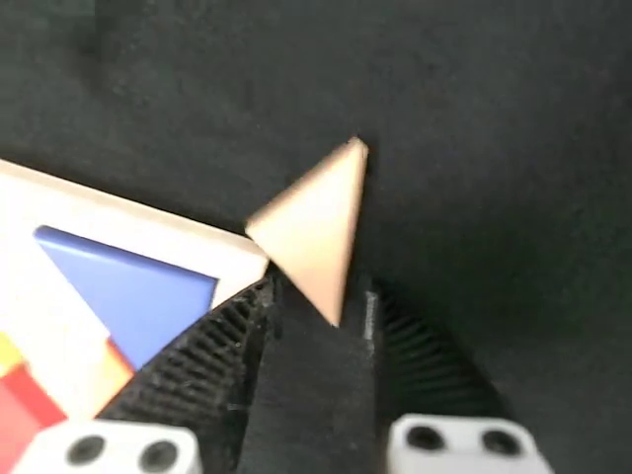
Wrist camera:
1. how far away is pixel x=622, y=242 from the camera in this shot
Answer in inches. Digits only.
4.9
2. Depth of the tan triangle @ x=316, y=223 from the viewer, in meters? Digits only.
0.118
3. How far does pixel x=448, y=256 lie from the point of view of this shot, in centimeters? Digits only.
12.6
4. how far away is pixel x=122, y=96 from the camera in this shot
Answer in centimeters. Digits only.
11.2
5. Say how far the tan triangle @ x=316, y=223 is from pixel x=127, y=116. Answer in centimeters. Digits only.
5.5
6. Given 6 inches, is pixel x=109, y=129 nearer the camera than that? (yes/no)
yes
